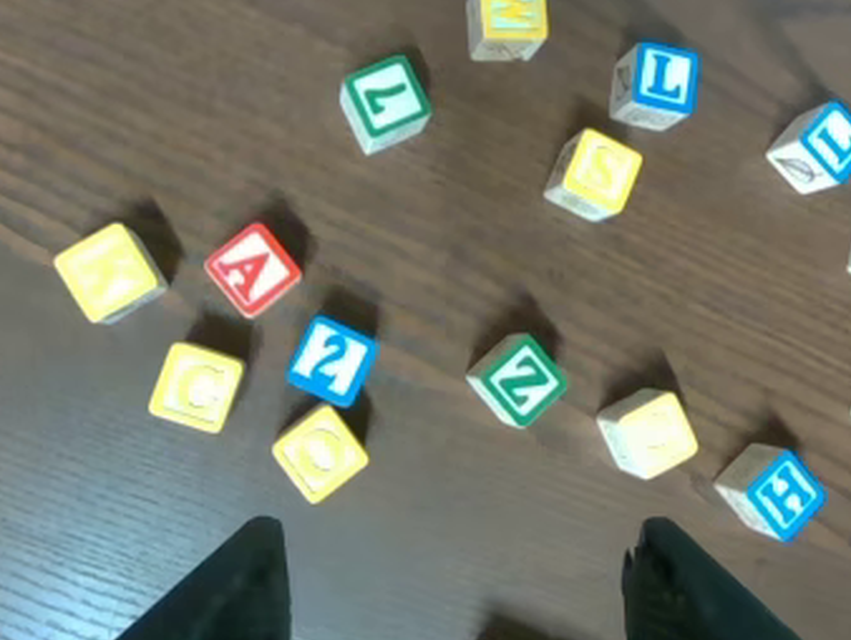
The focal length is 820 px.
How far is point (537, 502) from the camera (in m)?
0.381
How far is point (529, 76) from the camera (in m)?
0.397
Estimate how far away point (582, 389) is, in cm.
38.9
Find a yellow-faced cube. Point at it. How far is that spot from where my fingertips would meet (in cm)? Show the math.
Where the fingertips would meet: pixel (443, 565), depth ≈ 9.5 cm
Yellow-faced cube: pixel (321, 452), depth ≈ 33.6 cm
Forward = object depth - fingertip depth = 33.6 - 9.5 = 24.1 cm
Right of the fingertips ≈ -5.2 cm
Down from the fingertips ≈ 3.9 cm
Distance = √(forward² + right² + down²) = √(24.1² + (-5.2)² + 3.9²) = 25.0 cm
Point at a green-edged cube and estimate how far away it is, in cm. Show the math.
Position in the image: (386, 109)
Edges: (348, 122), (420, 86)
Size in pixels = √((420 - 348)² + (122 - 86)²) = 80 px
Real size ≈ 3.5 cm
Depth = focal length · real size / size in pixels = 820 · 3.5 / 80 = 35.9 cm
